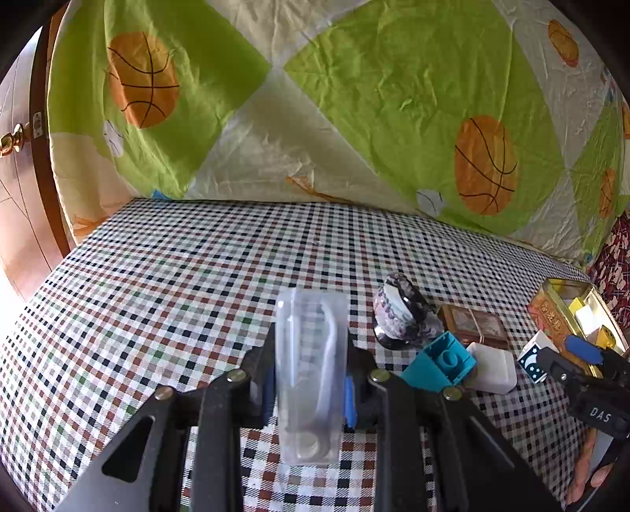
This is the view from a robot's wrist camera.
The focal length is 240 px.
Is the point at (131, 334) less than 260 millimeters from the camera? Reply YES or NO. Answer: YES
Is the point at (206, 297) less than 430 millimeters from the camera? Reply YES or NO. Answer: YES
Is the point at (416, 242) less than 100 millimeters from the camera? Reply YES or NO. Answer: NO
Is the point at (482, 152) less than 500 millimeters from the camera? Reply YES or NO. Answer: YES
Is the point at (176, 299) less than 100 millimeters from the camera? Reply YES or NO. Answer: NO
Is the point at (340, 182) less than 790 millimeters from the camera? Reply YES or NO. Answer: YES
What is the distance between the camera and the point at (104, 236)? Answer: approx. 245 millimeters
